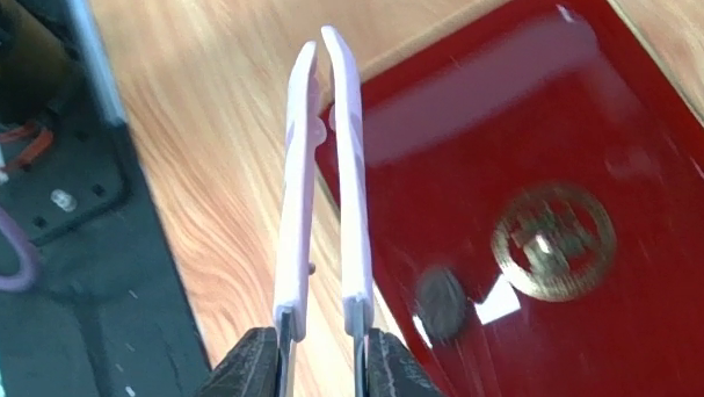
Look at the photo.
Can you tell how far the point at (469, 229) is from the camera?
~0.370 m.

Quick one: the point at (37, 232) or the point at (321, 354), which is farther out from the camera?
The point at (37, 232).

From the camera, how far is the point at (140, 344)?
~0.392 m.

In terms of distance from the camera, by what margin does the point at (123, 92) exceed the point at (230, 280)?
~0.060 m.

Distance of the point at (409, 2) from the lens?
~0.427 m.

